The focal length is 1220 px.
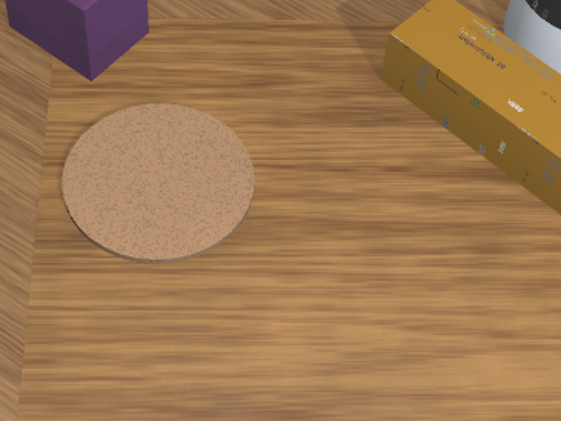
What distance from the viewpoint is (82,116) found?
0.638 metres

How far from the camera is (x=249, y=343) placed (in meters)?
0.570

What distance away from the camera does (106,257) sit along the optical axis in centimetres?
59.2

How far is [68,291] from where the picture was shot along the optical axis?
1.903ft

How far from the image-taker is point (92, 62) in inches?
25.19

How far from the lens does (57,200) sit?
60.8 cm
